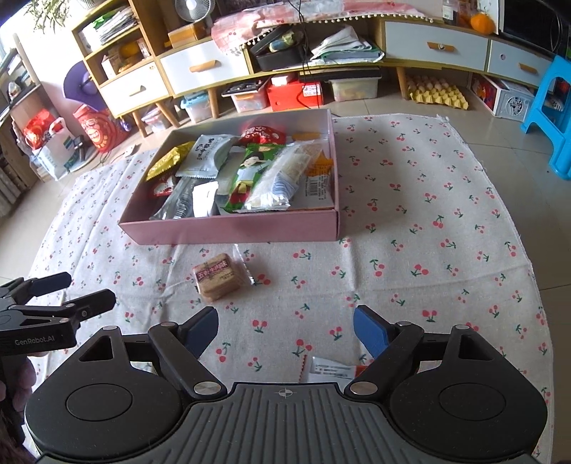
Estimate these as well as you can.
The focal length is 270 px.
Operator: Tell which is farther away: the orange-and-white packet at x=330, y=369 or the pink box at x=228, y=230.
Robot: the pink box
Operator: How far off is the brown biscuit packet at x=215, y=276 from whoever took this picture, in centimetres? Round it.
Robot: Roughly 24 cm from the viewpoint.
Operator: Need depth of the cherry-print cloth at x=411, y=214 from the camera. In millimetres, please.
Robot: The cherry-print cloth at x=411, y=214 sits about 260 mm away.
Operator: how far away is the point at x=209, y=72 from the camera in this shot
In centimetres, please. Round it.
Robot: I'd say 89 cm.
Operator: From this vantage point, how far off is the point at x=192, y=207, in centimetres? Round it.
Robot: It's about 29 cm away.
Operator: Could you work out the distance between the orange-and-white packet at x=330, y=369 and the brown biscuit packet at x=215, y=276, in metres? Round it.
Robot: Estimated: 0.13 m.
